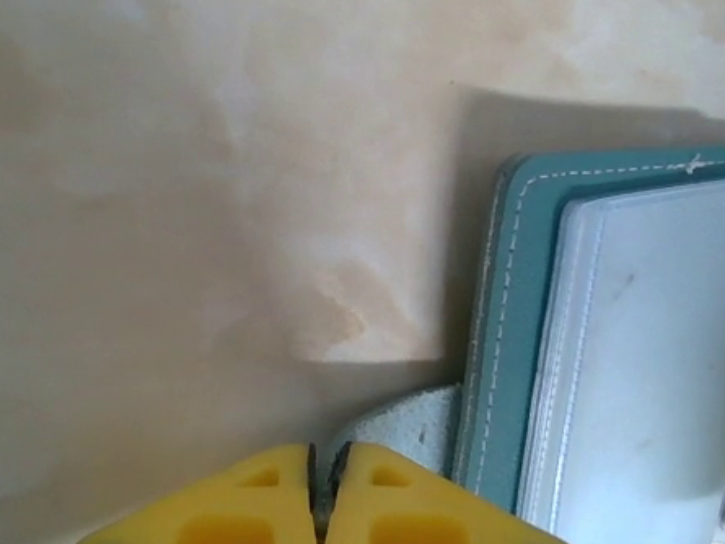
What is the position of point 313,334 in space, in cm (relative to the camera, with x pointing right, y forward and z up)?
(-0.8, 9.8, -1.0)

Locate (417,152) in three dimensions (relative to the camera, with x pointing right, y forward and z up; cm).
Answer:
(0.8, 9.8, 1.8)

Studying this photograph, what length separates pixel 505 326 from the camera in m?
0.102

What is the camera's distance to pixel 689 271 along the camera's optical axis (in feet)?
0.388

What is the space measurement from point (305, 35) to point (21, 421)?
0.062 m

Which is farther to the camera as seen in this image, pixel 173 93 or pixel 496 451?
pixel 496 451

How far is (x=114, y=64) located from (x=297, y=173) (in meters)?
0.028

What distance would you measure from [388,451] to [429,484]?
0.012 m

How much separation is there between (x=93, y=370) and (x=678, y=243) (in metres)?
0.097

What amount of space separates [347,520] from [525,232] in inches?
2.01

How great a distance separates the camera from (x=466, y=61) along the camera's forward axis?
97mm

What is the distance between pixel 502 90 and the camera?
0.102m

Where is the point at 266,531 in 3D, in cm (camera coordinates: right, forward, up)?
(-1.0, 6.9, -2.8)

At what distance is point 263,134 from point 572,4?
0.186 ft

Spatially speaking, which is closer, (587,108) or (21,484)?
(21,484)

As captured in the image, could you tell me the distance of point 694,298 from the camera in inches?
4.78

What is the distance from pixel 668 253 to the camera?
113 millimetres

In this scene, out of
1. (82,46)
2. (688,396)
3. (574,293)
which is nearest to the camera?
(82,46)

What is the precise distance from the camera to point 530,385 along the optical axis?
108 mm

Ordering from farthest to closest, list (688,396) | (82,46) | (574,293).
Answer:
(688,396) > (574,293) > (82,46)

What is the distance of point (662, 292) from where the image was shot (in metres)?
0.116

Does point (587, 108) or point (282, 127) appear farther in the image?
point (587, 108)

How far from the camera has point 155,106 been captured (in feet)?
0.250
